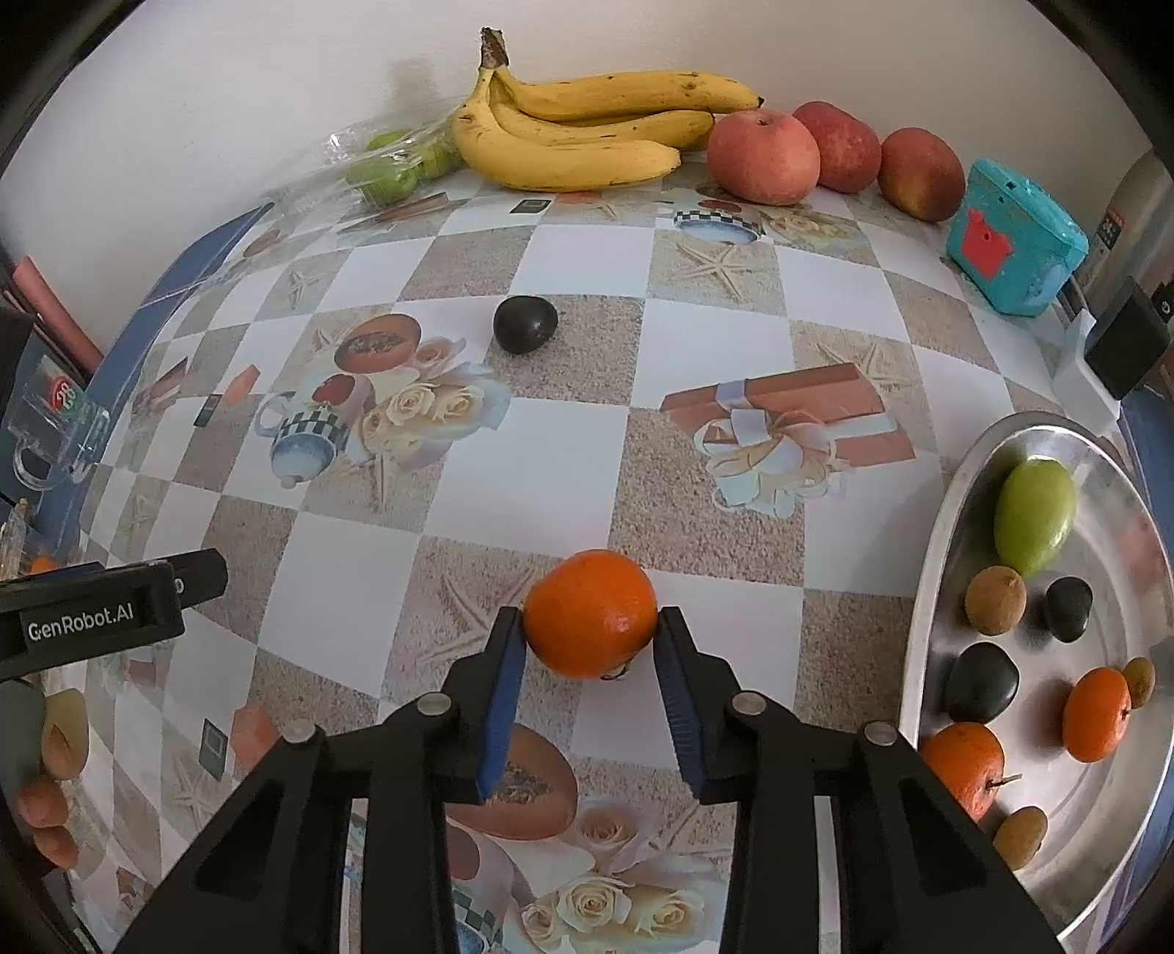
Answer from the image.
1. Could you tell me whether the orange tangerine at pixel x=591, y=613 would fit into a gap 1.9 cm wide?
no
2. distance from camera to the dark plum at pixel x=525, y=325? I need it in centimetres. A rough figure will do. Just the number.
17
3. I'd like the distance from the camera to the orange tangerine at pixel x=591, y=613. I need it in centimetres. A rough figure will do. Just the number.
10
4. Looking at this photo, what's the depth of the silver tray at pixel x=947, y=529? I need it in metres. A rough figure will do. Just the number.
0.10
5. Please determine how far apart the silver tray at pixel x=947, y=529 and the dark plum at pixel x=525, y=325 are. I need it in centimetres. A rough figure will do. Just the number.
17
